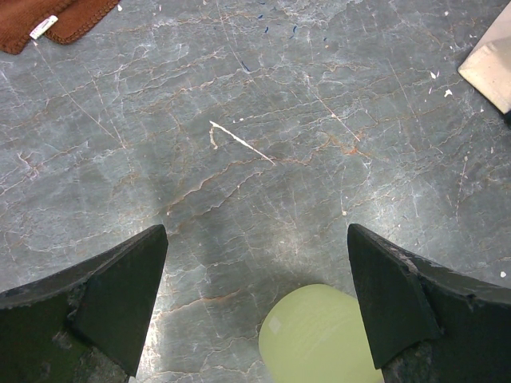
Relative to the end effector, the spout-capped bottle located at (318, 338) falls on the right.
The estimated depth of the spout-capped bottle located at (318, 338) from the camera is 7.4 in.
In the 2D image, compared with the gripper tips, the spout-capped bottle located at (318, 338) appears lower.
